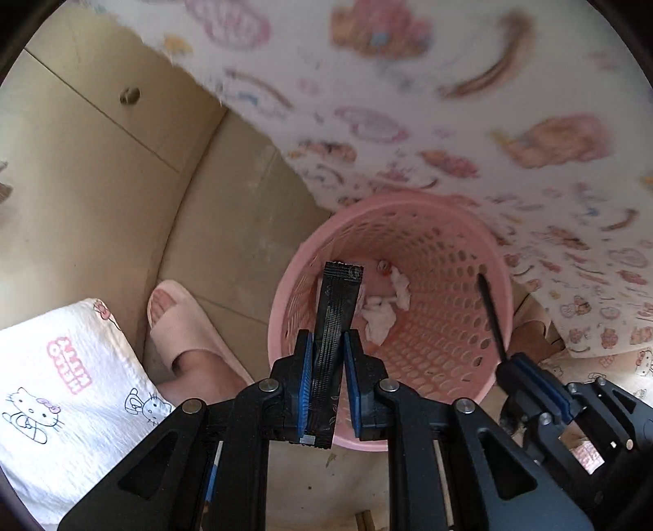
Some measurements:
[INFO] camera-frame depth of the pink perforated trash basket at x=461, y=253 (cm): 24.7
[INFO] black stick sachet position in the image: x=336, y=310
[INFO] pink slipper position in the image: x=183, y=326
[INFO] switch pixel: not found
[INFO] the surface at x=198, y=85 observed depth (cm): 24.3
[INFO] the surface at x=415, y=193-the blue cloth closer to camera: no blue cloth in this image
